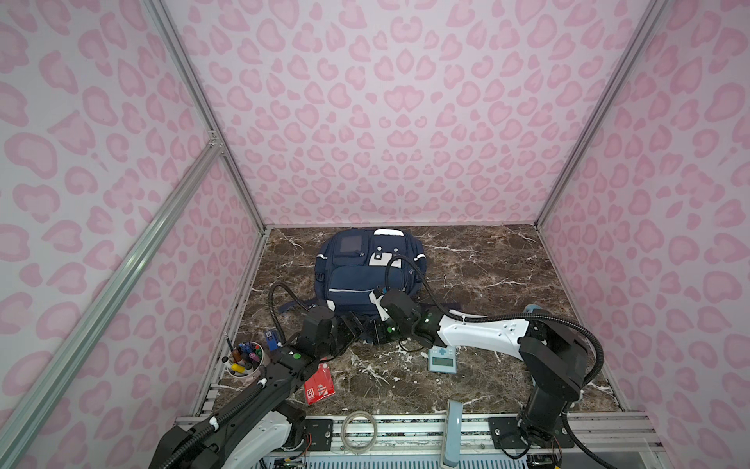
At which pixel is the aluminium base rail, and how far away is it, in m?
(396, 433), 0.758 m
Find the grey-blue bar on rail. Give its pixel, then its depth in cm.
(455, 408), 75.6 cm
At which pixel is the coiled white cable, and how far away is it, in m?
(363, 413), 0.767 m
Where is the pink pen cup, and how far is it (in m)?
(241, 356), 0.744 m
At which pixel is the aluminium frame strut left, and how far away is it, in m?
(138, 251), 0.639 m
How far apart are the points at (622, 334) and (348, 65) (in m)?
1.107
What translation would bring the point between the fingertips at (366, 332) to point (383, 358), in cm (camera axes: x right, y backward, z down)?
4.8, -4.0, 8.9
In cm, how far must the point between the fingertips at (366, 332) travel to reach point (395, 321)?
18.4
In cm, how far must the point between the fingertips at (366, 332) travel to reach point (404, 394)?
19.7
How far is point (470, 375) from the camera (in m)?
0.847
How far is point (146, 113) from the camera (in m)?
0.695
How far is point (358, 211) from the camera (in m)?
1.219
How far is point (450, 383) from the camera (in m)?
0.833
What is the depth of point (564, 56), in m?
0.801
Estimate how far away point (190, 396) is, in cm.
83.6
